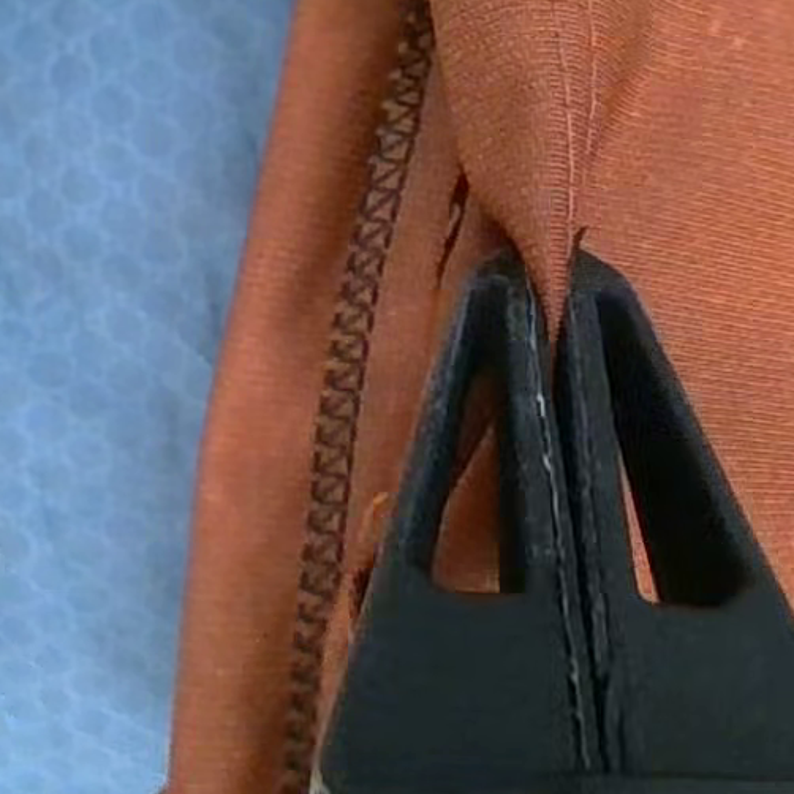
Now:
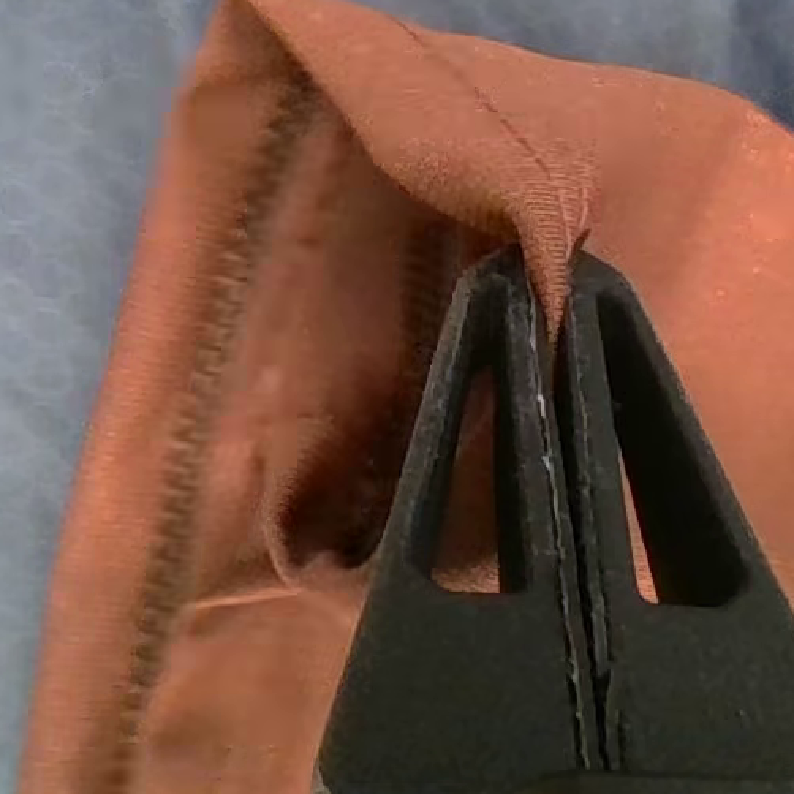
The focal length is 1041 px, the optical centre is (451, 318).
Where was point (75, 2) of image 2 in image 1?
out of view
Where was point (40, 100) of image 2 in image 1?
out of view
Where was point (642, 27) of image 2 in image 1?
out of view
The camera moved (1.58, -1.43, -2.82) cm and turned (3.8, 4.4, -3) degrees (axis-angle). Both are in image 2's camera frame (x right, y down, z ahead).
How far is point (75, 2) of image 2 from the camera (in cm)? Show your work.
Same point in image 1: out of view, so can't triangulate
Estimated depth: about 19.9 cm
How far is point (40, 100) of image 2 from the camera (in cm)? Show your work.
Same point in image 1: out of view, so can't triangulate
Estimated depth: about 20.1 cm
